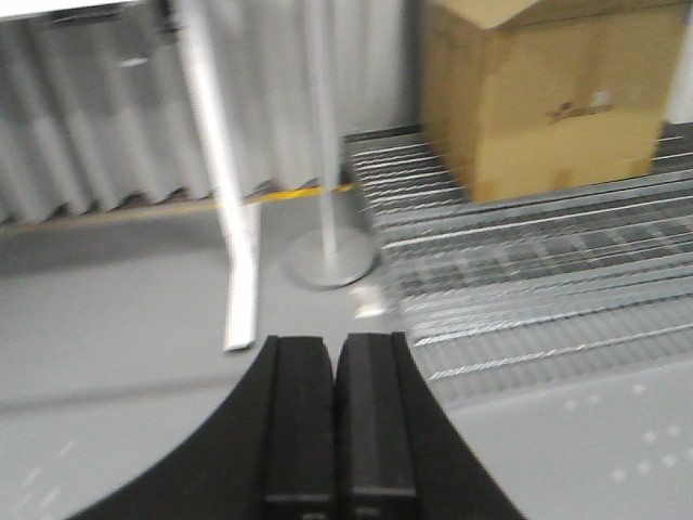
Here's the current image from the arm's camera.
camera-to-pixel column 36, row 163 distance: 1.8 meters
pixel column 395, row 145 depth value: 1.7 meters
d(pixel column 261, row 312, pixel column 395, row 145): 0.7 meters
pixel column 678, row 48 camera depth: 1.2 meters
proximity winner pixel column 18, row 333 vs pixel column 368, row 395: pixel column 368, row 395
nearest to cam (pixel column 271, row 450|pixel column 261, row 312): pixel column 271, row 450
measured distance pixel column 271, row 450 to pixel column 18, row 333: 1.6 meters
